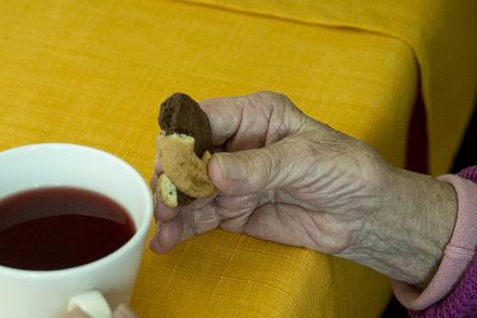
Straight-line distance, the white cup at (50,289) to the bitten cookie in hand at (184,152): 9.4 cm.
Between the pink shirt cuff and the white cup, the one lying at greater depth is the pink shirt cuff.
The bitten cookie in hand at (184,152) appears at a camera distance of 56.4 cm.
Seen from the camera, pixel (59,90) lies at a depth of 69.8 cm.
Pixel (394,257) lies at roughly 65.8 cm from the camera.
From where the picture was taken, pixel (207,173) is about 57.7 cm away.
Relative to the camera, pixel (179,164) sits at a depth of 56.3 cm.
